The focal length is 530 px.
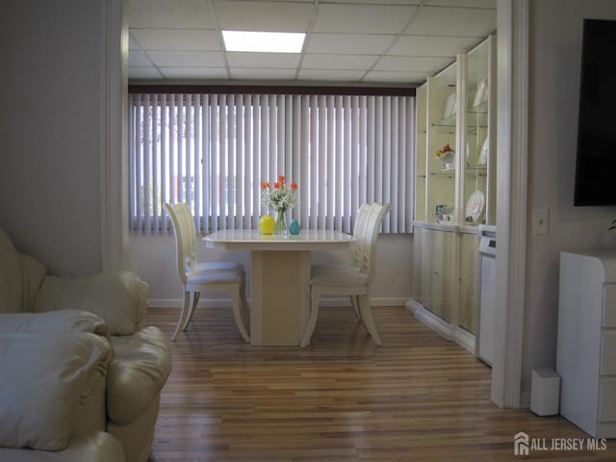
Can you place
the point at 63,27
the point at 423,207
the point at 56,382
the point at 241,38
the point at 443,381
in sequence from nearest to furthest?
1. the point at 56,382
2. the point at 63,27
3. the point at 443,381
4. the point at 241,38
5. the point at 423,207

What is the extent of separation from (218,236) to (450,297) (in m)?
1.97

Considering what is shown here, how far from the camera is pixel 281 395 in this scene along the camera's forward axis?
295 centimetres

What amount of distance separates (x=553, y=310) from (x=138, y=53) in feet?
12.5

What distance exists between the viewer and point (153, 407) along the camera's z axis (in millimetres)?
2090

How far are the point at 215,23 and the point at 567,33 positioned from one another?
2304 millimetres

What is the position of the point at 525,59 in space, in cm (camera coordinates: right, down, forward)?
(108, -86, 263)

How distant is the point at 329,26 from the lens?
3832 millimetres

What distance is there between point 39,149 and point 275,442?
1762mm

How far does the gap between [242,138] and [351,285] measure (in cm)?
231

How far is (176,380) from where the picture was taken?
3188mm

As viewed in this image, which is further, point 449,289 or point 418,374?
point 449,289

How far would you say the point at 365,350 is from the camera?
154 inches

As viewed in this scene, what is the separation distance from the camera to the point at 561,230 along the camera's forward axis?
2.71 metres

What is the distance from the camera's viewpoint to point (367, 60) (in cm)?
474

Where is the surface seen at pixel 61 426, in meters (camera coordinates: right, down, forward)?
(-0.60, 0.48, 1.29)

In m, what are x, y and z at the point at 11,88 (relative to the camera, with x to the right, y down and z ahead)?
(-1.41, -0.68, 2.51)

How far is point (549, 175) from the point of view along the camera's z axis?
8.84 feet

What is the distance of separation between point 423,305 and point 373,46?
8.00 ft

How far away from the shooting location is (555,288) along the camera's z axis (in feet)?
8.93

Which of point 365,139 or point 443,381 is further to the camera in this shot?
point 365,139

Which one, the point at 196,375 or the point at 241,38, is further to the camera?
the point at 241,38

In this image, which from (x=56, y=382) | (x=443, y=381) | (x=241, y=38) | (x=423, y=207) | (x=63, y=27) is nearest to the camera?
(x=56, y=382)
